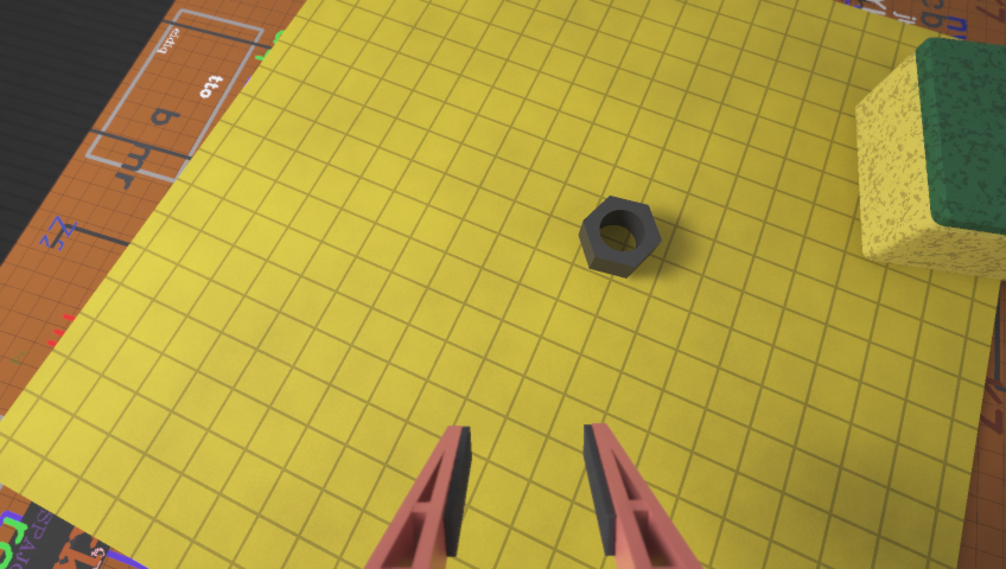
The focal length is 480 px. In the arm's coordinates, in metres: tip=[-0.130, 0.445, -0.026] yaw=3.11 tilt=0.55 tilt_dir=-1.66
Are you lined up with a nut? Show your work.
Nut: at (624, 218)
Going straight down, the gripper lands at: (521, 438)
Gap right in the image ~ 0.043 m
Gap up in the image ~ 0.079 m
Image right, in the arm's axes = (cos(yaw), sin(yaw)) = (cos(3.11), sin(3.11)) = (-1.000, 0.032)
Image up, in the arm's axes = (-sin(yaw), cos(yaw)) = (-0.032, -1.000)
Move = gap right * image right + gap up * image up = 0.043 * (-1.000, 0.032) + 0.079 * (-0.032, -1.000) = (-0.046, -0.078) m
Goal = tip + move = (-0.130, 0.445) + (-0.046, -0.078) = (-0.176, 0.367) m
Length of the move = sqrt((-0.046)**2 + (-0.078)**2) = 0.091 m
Lined up (within 0.02 m)? 0.091 >= 0.02, so no
